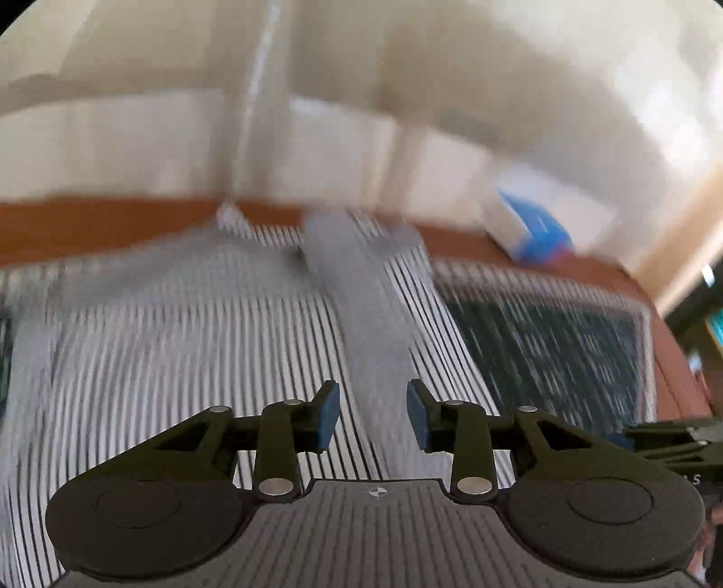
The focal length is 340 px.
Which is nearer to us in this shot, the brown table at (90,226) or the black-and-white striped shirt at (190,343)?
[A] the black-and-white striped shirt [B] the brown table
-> [A]
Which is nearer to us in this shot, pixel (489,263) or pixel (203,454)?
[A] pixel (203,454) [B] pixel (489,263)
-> [A]
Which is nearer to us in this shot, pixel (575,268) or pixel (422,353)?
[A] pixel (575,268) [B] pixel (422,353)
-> [B]
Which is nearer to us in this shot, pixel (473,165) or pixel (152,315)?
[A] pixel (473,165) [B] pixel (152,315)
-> [B]
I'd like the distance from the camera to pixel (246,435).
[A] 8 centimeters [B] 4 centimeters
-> [A]
